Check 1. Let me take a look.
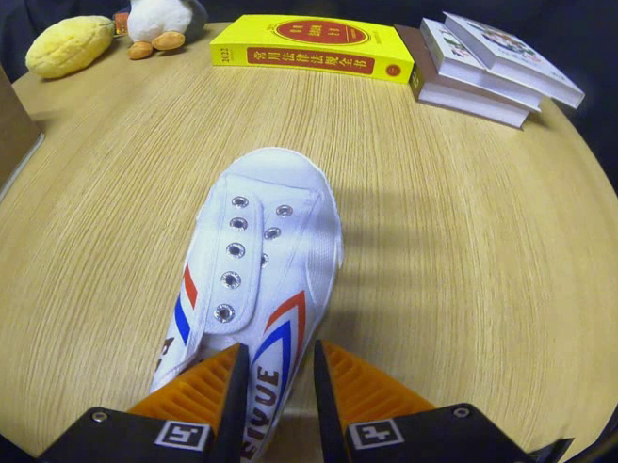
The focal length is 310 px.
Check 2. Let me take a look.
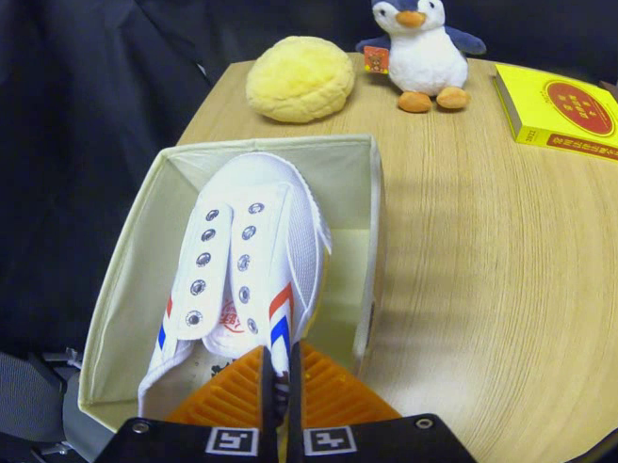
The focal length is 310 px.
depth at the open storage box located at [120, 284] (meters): 0.206
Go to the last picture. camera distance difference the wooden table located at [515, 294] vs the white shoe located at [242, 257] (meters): 0.117
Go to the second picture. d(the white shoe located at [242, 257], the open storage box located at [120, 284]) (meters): 0.128
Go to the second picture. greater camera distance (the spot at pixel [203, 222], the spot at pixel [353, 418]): spot at pixel [203, 222]
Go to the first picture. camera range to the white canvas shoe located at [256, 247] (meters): 0.157
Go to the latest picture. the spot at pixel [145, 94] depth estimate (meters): 0.724
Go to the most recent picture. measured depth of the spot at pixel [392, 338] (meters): 0.285
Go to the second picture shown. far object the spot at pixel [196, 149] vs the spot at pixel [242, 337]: spot at pixel [196, 149]
